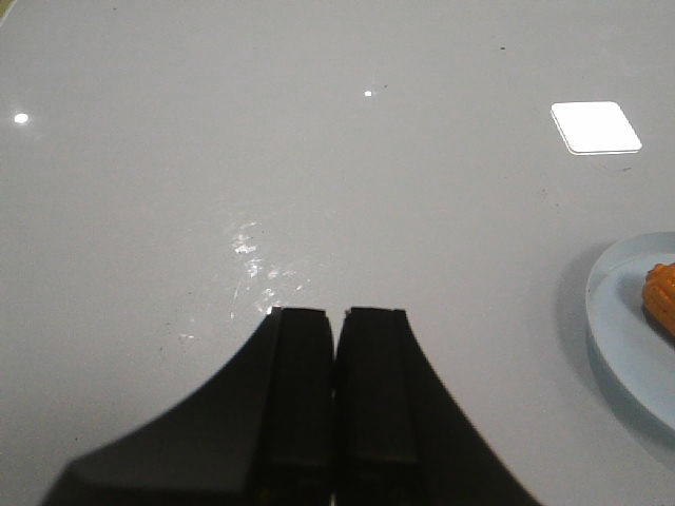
please estimate depth for the plate at (622, 336)
Measure in millimeters. Reply in plain English.
Answer: Its depth is about 389 mm.
How far is the spot at (301, 108) from me, looking through this camera, in millimeters? Reply in plain English.
Answer: Approximately 550 mm.
Does the camera see the spot at (600, 429) at a greater distance than the spot at (406, 488)? Yes or no?
Answer: yes
How far off is the spot at (132, 193) from whoever took this picture, in millimeters? Reply in plain English.
Answer: Close to 470 mm.
What's the range from the camera to the spot at (543, 484), in millimeters? Reply in plain English.
Answer: I'd say 326 mm.
What's the camera's distance to the spot at (343, 170), in millimeters? Reply in plain English.
Answer: Estimated at 494 mm.
